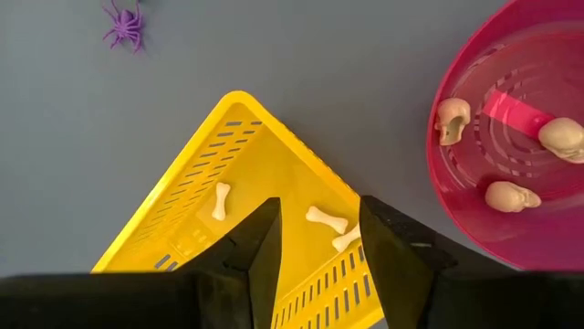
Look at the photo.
If the camera had to dodge the pink bowl near (x=516, y=71), which way should it dodge, left or right?

Left

Nudging the white bone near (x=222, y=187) sideways with fingers on its right side in the camera's view: toward the gripper or away from the gripper?

Away from the gripper

